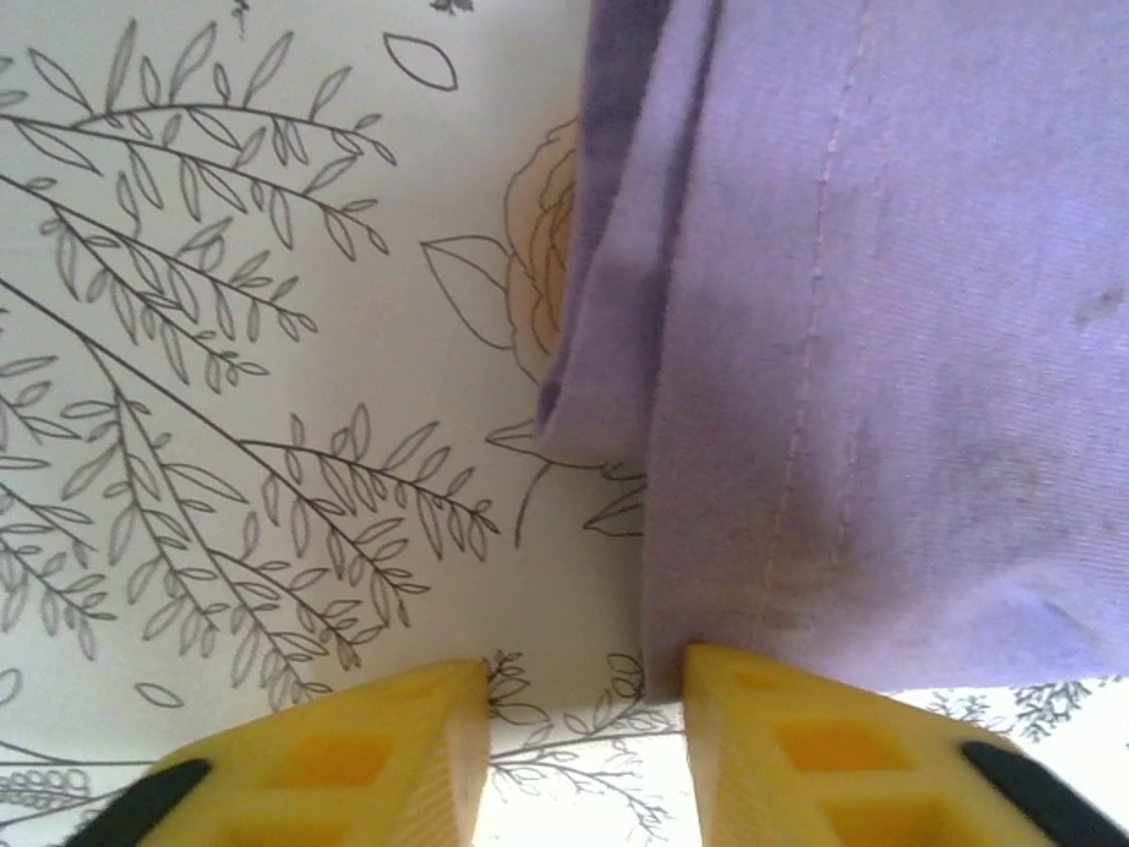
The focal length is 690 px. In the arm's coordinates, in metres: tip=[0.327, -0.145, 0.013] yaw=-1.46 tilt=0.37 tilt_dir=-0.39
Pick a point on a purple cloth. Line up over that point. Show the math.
Purple cloth: at (849, 318)
Going straight down, the gripper lands at: (582, 673)
Offset right in the picture ≈ 0.030 m
Offset up in the picture ≈ 0.047 m
Picture right, in the arm's axes = (cos(yaw), sin(yaw)) = (cos(-1.46), sin(-1.46)) = (0.111, -0.994)
Picture up, in the arm's axes = (-sin(yaw), cos(yaw)) = (0.994, 0.111)
Move = offset right * picture right + offset up * picture up = 0.030 * (0.111, -0.994) + 0.047 * (0.994, 0.111) = (0.050, -0.025) m
Target = tip + move = (0.327, -0.145) + (0.050, -0.025) = (0.377, -0.170) m
Length of the move = sqrt(0.050^2 + (-0.025)^2) = 0.056 m
Already lined up (within 0.02 m)? 0.056 >= 0.02, so no
